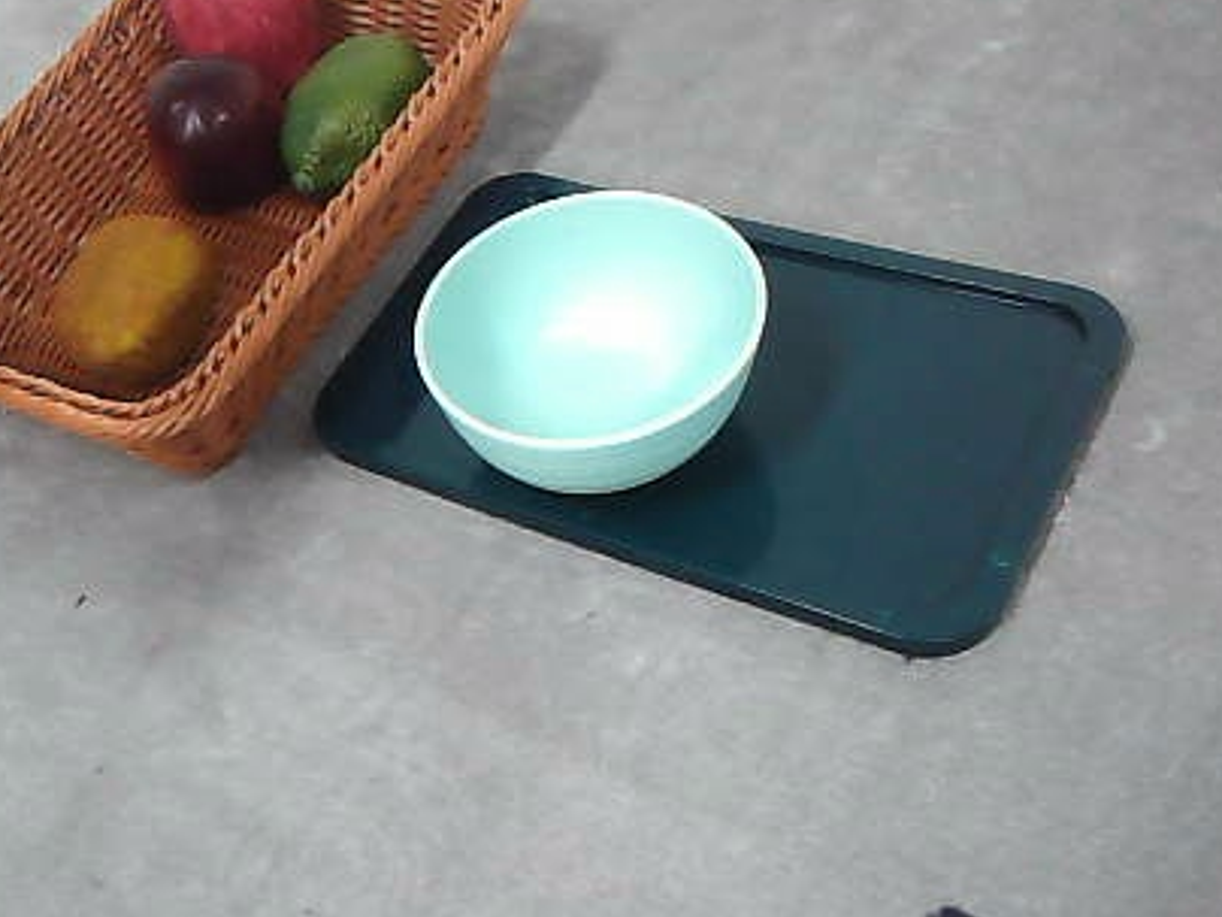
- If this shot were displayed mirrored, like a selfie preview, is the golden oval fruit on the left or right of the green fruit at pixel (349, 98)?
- Right
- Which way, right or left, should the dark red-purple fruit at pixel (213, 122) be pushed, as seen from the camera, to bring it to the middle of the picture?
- Right
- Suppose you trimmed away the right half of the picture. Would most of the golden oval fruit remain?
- Yes
